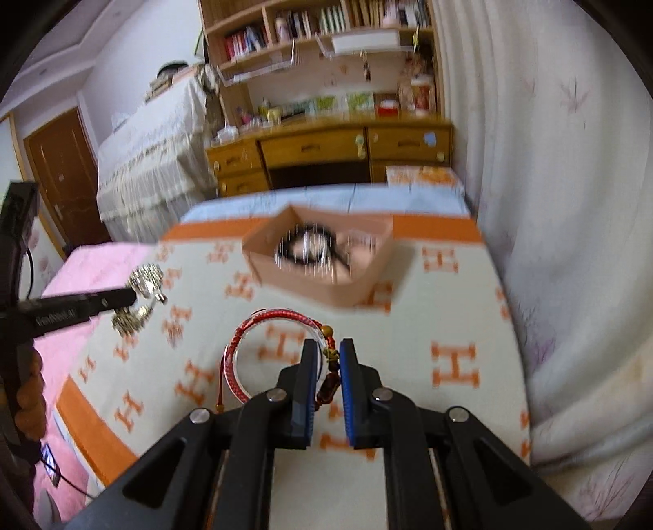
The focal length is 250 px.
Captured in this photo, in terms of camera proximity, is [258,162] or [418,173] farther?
[258,162]

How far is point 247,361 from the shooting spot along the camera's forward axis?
24.3 cm

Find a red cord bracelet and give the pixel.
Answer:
(261,326)

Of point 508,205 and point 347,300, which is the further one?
point 508,205

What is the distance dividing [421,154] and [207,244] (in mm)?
853

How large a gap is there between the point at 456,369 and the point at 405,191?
1.215 ft

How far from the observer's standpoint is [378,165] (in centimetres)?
94.4

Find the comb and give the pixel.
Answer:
[141, 298]

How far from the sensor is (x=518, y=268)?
0.320 m

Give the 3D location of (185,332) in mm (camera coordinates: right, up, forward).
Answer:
(-187, -67, 286)

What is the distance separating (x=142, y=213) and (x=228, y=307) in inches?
65.36

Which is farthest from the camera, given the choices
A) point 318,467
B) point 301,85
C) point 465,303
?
point 301,85

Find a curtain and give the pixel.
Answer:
(551,204)

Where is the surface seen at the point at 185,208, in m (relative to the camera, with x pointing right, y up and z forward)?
(-0.838, 0.431, 1.258)

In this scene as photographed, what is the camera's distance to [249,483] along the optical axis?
39mm

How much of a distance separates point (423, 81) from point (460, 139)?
342 millimetres

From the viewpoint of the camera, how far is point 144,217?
1372mm

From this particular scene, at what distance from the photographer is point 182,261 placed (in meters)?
0.412

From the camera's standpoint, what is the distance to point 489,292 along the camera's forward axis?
0.249 m

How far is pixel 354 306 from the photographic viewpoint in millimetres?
272
